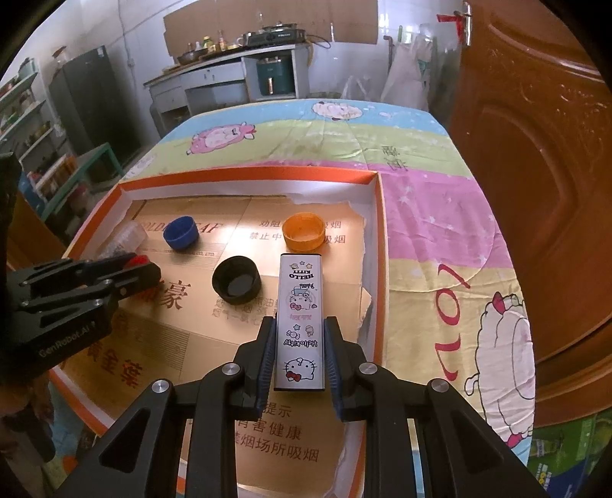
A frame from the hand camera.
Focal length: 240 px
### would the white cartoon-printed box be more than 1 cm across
Yep.

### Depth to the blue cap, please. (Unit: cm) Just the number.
18.3

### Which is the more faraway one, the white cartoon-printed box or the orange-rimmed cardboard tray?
orange-rimmed cardboard tray

